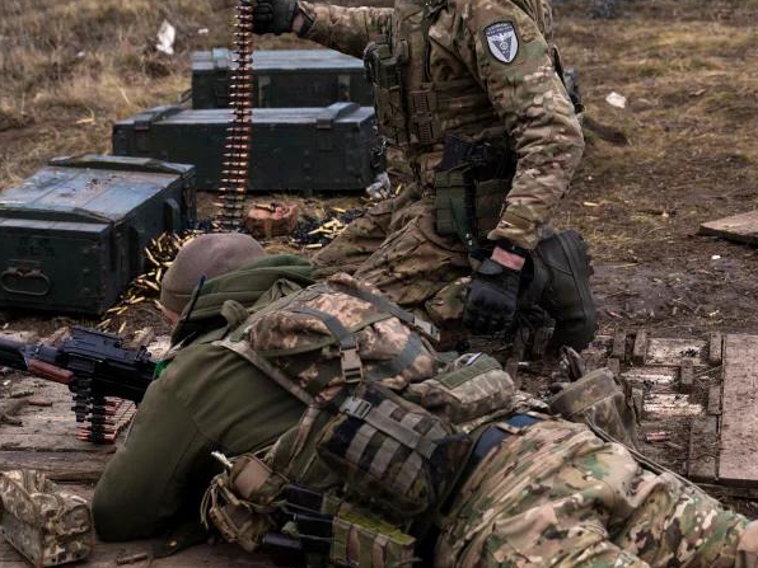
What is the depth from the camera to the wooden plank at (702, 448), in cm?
489.5
